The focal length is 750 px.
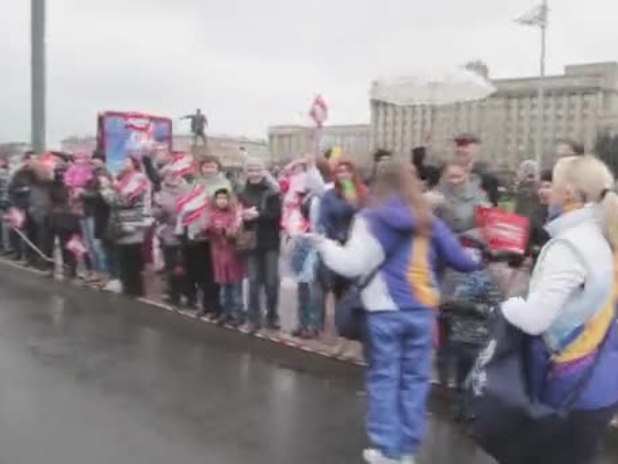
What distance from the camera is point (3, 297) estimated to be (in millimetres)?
10013

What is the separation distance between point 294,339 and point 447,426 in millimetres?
2467

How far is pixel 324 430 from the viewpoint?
16.4 feet

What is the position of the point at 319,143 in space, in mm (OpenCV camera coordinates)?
(98, -850, 7160)

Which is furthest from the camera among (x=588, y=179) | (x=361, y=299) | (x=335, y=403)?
(x=335, y=403)

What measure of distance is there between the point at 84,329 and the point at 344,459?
4524 millimetres

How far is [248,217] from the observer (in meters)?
7.46

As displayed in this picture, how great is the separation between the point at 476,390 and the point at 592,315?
21.1 inches

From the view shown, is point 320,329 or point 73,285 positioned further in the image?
point 73,285

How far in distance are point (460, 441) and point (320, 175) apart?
112 inches

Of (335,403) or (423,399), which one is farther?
(335,403)

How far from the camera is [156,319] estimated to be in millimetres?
8674

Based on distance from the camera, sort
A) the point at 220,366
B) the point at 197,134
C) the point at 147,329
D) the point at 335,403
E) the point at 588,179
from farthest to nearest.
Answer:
the point at 197,134
the point at 147,329
the point at 220,366
the point at 335,403
the point at 588,179

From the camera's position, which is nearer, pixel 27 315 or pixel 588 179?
pixel 588 179

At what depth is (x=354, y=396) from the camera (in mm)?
5790

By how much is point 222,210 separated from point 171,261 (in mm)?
1615

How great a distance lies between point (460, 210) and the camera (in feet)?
17.5

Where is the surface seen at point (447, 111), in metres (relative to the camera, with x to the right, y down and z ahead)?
(8.18, -7.07, 43.68)

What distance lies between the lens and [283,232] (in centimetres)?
800

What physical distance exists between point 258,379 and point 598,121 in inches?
2139

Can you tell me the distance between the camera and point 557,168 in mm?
3099

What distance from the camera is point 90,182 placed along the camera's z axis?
35.2 ft

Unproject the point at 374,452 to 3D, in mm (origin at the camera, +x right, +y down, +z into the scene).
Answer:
(383, 1282, 4338)
